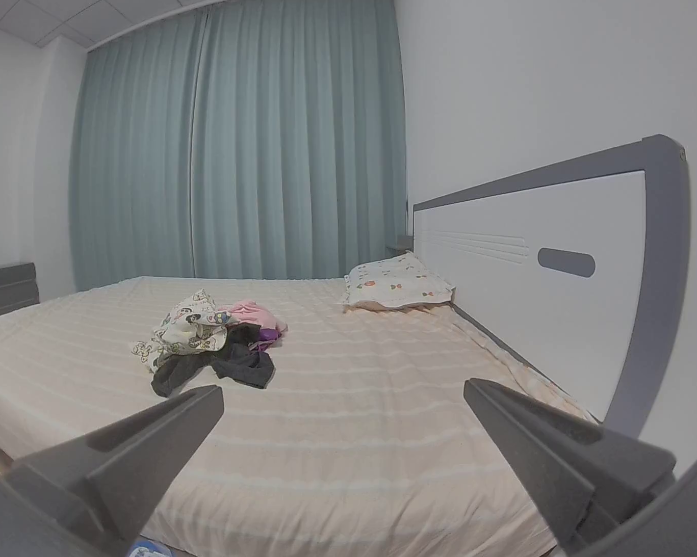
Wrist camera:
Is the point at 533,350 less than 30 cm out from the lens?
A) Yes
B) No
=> B)
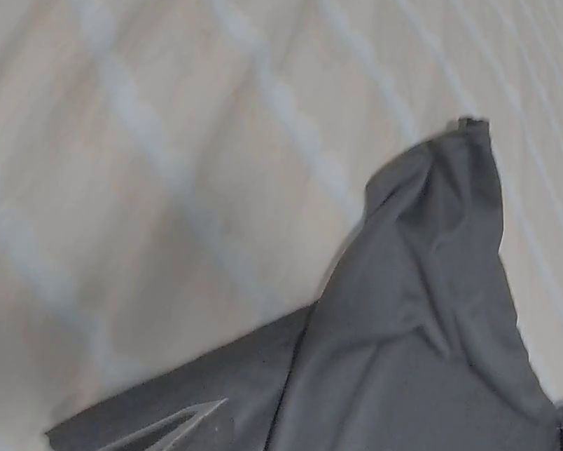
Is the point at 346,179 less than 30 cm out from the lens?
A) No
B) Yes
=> B)
